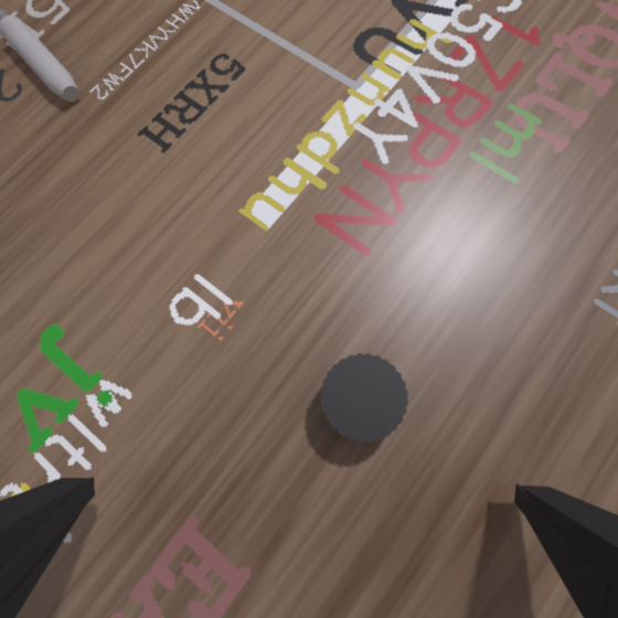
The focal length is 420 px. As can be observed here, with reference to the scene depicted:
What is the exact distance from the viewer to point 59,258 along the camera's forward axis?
131 millimetres

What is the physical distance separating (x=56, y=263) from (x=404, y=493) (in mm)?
122

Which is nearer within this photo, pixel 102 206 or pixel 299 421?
pixel 299 421

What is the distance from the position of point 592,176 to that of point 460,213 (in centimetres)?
4.3

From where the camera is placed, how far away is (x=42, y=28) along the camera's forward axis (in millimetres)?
157

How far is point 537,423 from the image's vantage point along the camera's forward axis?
4.37 inches

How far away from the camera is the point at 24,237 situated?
0.13 meters

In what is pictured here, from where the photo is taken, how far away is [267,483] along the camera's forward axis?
110mm

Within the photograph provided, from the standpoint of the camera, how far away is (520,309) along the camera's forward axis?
0.12m

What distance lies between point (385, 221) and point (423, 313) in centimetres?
3.1

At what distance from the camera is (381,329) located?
120 millimetres

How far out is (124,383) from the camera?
119 millimetres

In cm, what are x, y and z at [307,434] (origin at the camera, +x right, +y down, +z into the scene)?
(0.0, 3.4, 11.3)

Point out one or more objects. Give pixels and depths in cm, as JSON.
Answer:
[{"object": "cap", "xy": [364, 397], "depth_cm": 10.2}, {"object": "plug", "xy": [38, 56], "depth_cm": 14.2}]

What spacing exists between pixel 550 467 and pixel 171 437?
0.10 metres

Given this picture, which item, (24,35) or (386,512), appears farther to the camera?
(24,35)

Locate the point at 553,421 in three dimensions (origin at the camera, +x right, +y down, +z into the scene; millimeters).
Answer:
(64, 30, 111)
